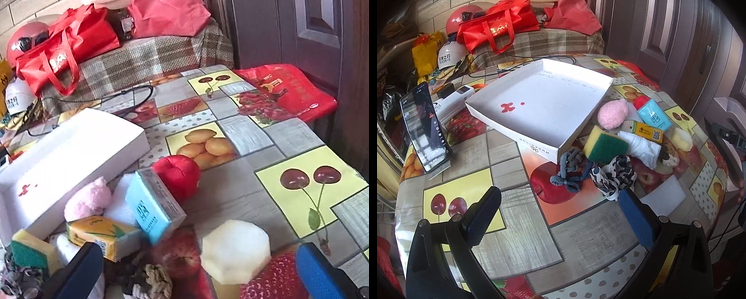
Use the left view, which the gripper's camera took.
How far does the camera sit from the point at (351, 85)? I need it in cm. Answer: 35 centimetres.
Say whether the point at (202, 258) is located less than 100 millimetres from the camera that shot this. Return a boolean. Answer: False
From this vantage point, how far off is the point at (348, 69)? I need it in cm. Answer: Maybe 47 centimetres.
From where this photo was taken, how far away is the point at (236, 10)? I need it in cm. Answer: Its depth is about 69 centimetres.
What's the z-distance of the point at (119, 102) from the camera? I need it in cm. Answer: About 64 centimetres.
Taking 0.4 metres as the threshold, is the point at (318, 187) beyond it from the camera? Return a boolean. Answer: False
